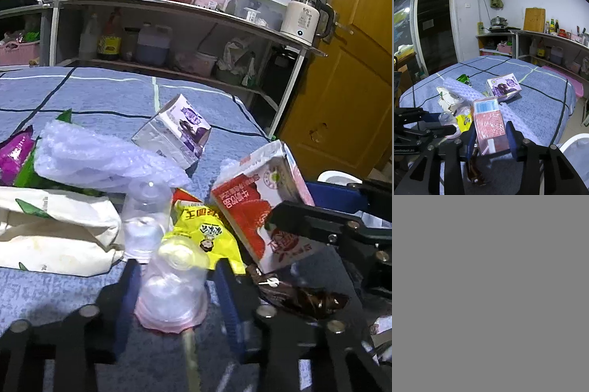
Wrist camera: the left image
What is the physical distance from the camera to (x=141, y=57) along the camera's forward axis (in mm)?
1030

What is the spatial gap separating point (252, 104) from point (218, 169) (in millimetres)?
1245

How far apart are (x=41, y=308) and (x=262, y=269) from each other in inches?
5.37

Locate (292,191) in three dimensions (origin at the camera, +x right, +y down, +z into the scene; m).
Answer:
(0.056, -0.003, 0.131)

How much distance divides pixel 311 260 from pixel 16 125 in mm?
340

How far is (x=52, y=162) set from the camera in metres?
0.104

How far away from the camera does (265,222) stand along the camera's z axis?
0.461 ft

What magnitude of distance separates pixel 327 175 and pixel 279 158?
244 millimetres

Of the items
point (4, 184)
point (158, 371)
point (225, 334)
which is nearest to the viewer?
point (158, 371)

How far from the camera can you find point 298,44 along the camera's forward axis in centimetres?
76.8

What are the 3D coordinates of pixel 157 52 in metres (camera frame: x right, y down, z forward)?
(-0.173, -0.704, 1.014)

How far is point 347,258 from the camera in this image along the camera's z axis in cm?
10.0

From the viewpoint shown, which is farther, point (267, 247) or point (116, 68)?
point (116, 68)

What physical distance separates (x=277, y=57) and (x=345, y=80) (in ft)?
1.268

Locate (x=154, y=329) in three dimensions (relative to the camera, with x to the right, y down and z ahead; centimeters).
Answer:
(-2.1, 7.0, 11.2)

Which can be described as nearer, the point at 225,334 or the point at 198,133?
the point at 225,334

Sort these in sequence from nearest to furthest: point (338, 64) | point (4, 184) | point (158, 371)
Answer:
point (158, 371), point (4, 184), point (338, 64)

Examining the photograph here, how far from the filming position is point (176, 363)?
10.1cm

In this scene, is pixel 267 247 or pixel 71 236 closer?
pixel 71 236

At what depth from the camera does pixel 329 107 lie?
3.545 ft

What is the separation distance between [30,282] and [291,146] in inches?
52.12

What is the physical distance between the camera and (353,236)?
9.9cm

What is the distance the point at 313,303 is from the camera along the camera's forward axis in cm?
13.1
